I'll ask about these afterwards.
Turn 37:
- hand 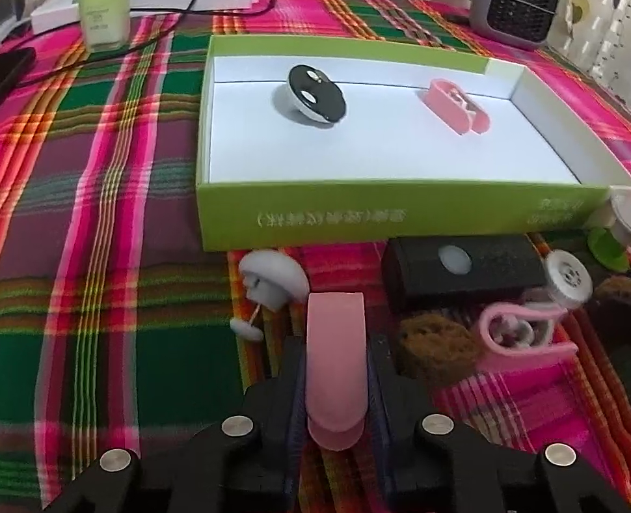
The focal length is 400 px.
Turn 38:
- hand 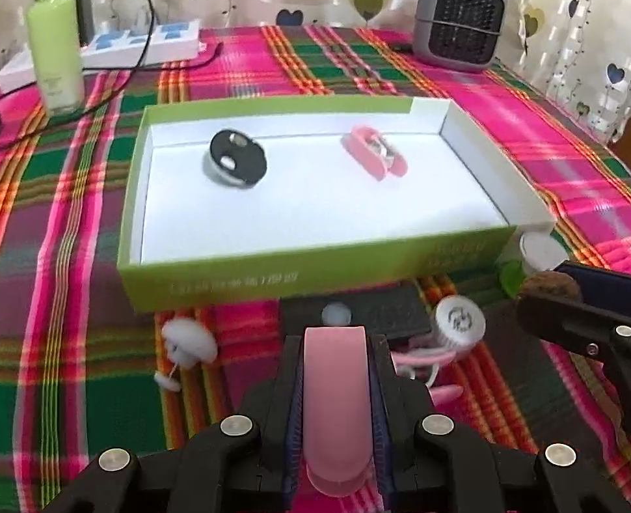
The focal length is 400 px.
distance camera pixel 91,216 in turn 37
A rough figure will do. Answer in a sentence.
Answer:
The camera's distance to pixel 91,216 in turn 37 comes out to 16 centimetres.
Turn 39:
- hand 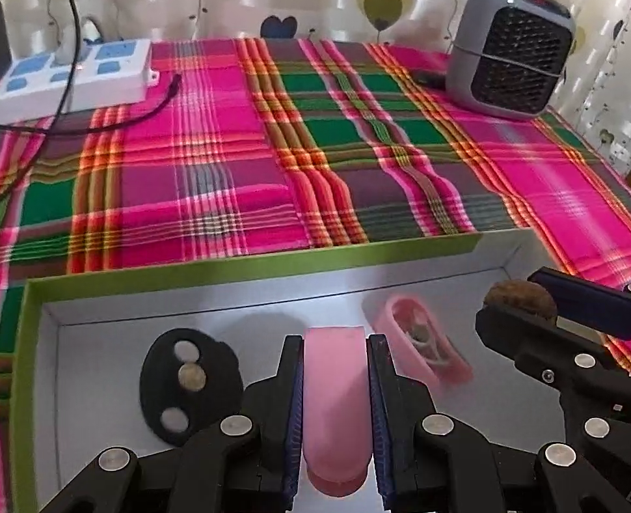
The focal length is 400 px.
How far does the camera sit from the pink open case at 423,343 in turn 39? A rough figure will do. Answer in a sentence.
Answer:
The z-distance from the camera to the pink open case at 423,343 in turn 39 is 16 centimetres.
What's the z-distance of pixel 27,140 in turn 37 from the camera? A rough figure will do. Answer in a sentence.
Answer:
Relative to the camera, pixel 27,140 in turn 37 sits at a depth of 19 centimetres.
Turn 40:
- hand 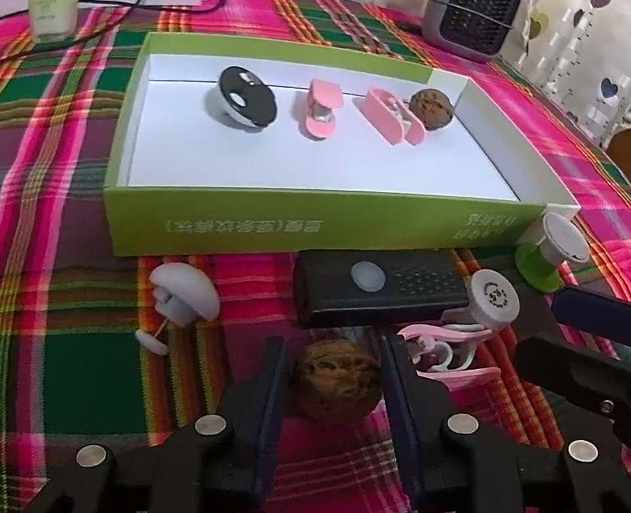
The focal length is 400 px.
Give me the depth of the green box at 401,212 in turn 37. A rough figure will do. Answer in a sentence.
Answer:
The green box at 401,212 in turn 37 has a depth from the camera of 16 centimetres.
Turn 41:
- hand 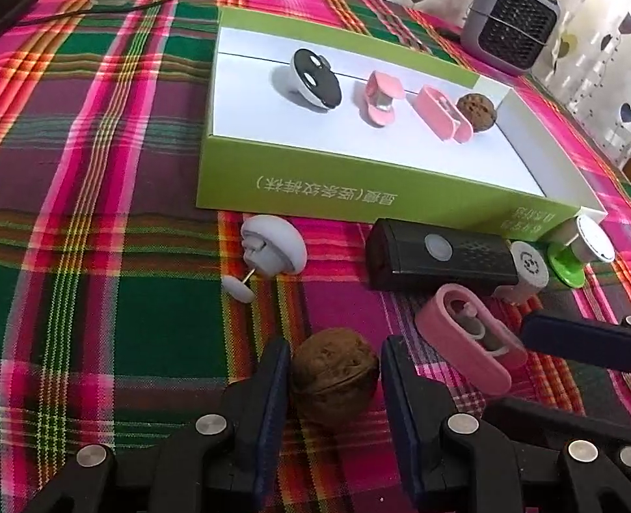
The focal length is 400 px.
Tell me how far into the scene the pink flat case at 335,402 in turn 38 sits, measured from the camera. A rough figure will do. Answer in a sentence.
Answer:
The z-distance from the camera to the pink flat case at 335,402 in turn 38 is 10 centimetres.
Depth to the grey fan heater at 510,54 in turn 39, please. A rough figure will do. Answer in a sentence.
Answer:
Seen from the camera, the grey fan heater at 510,54 in turn 39 lies at a depth of 29 centimetres.
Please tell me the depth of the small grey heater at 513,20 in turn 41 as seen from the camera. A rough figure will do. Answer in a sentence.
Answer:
The range from the camera to the small grey heater at 513,20 in turn 41 is 39 centimetres.
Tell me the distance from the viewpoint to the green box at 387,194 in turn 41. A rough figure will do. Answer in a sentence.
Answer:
The green box at 387,194 in turn 41 sits 16 centimetres from the camera.
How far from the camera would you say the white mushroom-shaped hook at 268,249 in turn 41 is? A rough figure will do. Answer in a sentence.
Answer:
The white mushroom-shaped hook at 268,249 in turn 41 lies at roughly 13 centimetres from the camera.
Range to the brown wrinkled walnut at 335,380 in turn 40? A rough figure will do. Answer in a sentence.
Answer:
The distance from the camera to the brown wrinkled walnut at 335,380 in turn 40 is 11 centimetres.
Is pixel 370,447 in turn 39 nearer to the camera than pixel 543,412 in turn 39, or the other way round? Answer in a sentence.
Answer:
In the depth comparison of pixel 543,412 in turn 39 and pixel 370,447 in turn 39, the closer one is pixel 370,447 in turn 39.
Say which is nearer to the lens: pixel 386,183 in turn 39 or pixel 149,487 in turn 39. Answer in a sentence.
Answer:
In the comparison between pixel 386,183 in turn 39 and pixel 149,487 in turn 39, the closer to the camera is pixel 149,487 in turn 39.
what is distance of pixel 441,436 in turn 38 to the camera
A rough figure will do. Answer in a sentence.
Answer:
The depth of pixel 441,436 in turn 38 is 7 centimetres.
